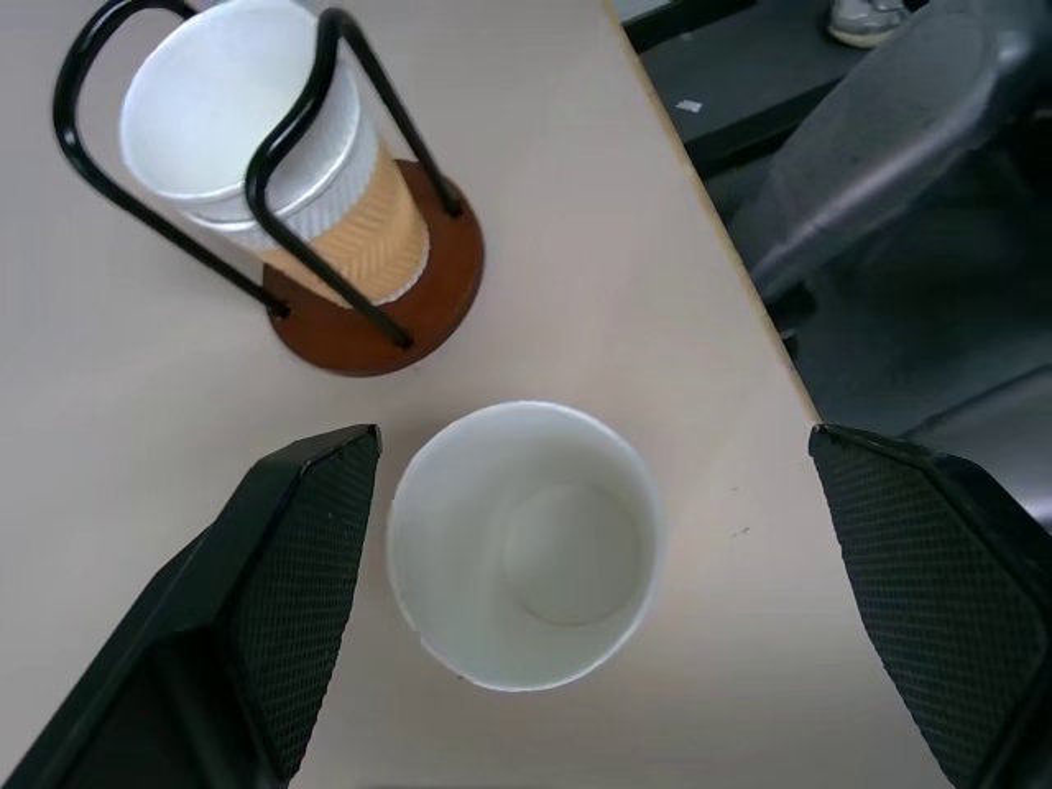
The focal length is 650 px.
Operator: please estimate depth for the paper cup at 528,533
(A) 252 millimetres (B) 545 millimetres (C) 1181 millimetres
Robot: A
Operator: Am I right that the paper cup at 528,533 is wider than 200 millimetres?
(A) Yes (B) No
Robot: B
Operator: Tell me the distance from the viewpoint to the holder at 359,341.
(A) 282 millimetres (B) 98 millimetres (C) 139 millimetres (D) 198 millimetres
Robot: A
